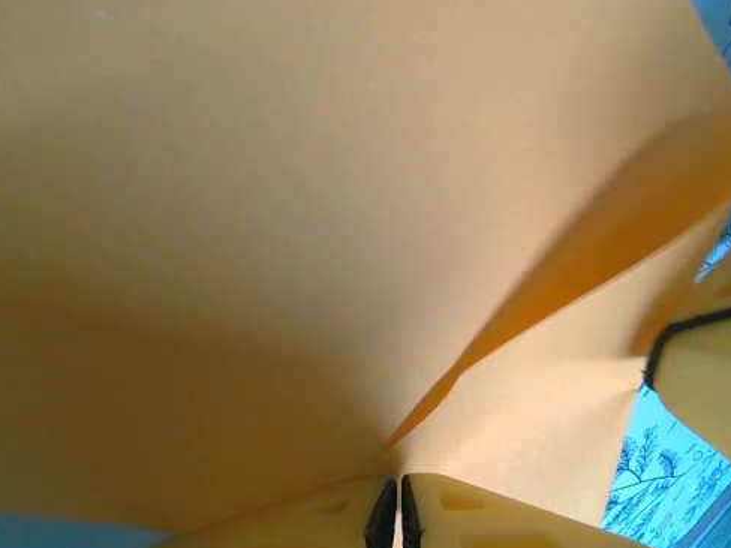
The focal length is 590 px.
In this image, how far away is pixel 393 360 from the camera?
7.9 cm

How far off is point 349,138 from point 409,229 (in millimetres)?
15

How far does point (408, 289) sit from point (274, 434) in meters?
0.025

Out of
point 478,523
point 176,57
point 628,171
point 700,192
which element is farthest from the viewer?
point 700,192

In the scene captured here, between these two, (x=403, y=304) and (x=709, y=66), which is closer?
(x=403, y=304)

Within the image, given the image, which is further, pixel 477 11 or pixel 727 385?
pixel 727 385

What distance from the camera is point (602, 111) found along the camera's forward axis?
3.34 inches

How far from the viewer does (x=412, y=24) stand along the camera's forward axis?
2.40 inches

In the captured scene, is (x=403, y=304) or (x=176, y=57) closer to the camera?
(x=176, y=57)

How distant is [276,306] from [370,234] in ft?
0.045

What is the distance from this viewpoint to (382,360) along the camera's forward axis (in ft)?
0.257

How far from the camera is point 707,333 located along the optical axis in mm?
89

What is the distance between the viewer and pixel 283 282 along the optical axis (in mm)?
64

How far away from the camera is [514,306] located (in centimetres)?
9.0

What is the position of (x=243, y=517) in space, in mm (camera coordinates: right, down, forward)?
(-15, 31, 74)

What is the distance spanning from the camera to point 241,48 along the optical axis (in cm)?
5.2

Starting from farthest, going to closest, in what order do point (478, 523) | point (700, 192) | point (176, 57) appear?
point (700, 192), point (478, 523), point (176, 57)

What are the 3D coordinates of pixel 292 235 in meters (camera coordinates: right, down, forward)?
(-0.008, -0.004, 0.062)

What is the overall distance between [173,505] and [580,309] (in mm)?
72

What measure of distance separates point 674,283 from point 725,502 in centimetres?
21.1

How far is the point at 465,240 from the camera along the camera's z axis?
7.8 centimetres

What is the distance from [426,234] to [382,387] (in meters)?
0.022

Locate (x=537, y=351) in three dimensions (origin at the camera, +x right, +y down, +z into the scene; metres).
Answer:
(0.029, 0.013, 0.099)
